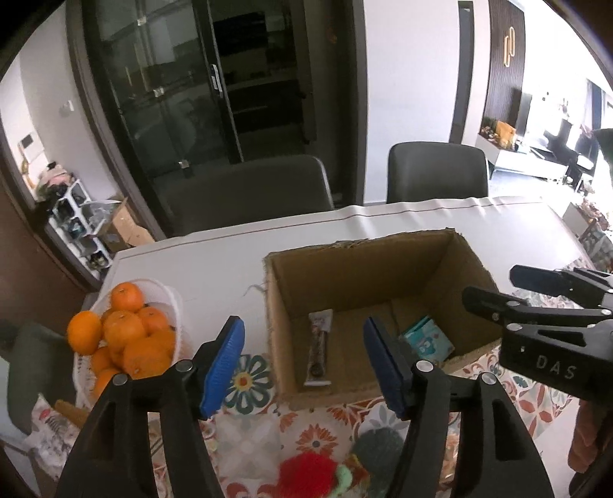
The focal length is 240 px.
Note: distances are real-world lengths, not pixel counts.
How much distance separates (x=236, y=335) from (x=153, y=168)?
1590 mm

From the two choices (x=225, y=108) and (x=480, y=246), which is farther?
(x=225, y=108)

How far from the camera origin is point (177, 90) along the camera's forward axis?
34.92 inches

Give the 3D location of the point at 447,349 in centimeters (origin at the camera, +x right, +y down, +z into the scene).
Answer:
(19.3, 12.0, 25.8)

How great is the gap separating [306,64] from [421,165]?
1.034m

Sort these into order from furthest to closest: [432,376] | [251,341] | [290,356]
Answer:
[251,341] > [290,356] > [432,376]

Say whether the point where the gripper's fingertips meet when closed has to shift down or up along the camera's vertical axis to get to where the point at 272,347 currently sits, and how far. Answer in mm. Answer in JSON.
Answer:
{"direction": "down", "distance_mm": 35}

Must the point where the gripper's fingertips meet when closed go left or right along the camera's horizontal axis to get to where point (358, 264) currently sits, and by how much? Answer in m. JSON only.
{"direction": "right", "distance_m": 0.063}

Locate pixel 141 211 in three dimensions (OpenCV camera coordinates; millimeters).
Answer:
(-1126, -342, 1330)

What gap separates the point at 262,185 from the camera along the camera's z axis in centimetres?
48.7

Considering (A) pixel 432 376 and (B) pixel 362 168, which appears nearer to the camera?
(A) pixel 432 376

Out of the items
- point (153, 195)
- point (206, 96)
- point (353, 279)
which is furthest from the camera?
point (153, 195)

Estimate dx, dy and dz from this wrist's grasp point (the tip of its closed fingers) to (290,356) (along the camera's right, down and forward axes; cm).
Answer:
(-1.6, 8.0, 13.5)

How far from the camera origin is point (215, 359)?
0.286ft

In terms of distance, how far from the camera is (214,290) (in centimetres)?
40.8

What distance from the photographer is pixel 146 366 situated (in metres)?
0.213

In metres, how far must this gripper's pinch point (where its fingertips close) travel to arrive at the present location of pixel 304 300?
0.183

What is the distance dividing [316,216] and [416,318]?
11.81 inches

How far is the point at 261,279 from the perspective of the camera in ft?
1.363

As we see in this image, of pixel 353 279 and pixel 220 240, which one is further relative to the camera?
pixel 220 240

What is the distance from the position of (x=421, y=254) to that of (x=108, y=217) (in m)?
1.628

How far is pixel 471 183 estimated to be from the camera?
539 mm

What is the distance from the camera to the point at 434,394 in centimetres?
6.1

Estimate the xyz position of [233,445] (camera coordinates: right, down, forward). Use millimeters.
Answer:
(-96, 252, 237)

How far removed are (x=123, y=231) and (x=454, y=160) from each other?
5.803 feet

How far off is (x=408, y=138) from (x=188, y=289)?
1394 mm

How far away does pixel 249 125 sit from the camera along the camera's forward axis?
8.703 feet
